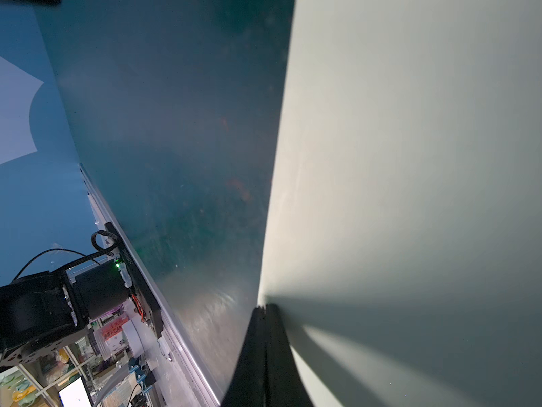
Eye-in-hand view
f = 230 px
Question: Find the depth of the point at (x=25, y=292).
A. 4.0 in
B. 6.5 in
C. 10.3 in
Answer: C

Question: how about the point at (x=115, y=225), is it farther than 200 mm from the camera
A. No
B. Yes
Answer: B

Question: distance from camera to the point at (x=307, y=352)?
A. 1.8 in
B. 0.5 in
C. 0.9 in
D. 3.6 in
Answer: D

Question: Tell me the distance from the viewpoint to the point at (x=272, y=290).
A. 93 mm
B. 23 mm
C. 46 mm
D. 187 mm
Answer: A

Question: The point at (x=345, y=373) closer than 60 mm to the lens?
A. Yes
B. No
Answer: B

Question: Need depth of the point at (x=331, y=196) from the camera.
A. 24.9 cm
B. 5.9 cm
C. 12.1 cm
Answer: B

